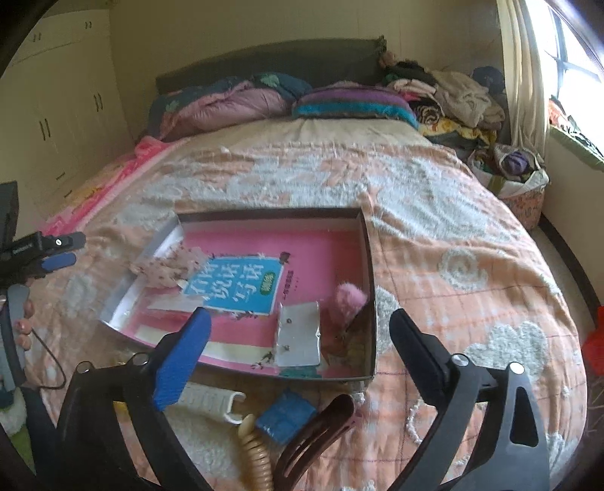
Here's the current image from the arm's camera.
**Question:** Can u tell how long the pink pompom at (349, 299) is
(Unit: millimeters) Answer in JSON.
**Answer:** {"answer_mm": 36}

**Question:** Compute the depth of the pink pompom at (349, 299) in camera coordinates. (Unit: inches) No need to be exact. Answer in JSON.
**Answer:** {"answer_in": 8}

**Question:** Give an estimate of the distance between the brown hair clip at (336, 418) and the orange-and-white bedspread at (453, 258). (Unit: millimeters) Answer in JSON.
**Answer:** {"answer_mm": 232}

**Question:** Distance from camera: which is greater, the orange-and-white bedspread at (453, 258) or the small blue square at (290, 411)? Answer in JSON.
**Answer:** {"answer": "orange-and-white bedspread"}

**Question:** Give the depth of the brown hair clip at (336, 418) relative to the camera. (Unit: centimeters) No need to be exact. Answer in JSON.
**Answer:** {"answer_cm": 14}

